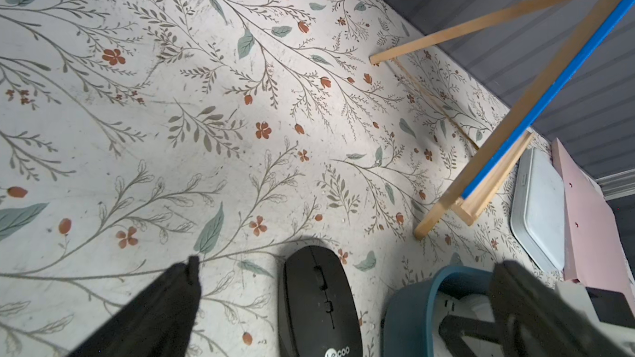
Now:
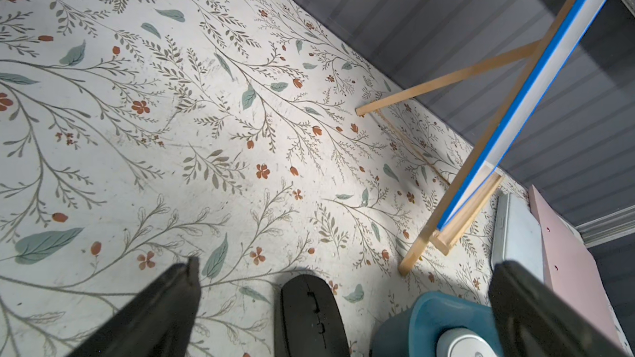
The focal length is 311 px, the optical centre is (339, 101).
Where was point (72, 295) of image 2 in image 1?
[37, 282]
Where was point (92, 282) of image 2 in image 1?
[62, 265]
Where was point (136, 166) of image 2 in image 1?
[111, 127]
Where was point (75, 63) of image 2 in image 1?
[26, 2]
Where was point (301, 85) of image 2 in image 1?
[307, 30]
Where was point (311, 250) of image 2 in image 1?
[318, 217]
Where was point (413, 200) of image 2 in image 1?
[431, 158]
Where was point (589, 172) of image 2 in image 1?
[621, 125]
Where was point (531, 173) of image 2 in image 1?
[556, 125]
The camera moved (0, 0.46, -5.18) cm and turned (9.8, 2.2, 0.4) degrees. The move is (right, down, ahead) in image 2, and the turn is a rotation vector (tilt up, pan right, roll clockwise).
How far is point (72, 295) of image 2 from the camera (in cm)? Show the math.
Same point in image 1: (37, 282)
Lens distortion: small, but non-square pixels can throw off triangulation
Depth ≈ 19.5 cm
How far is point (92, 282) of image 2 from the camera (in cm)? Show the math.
Same point in image 1: (62, 265)
Lens distortion: small, but non-square pixels can throw off triangulation
Depth ≈ 20.4 cm
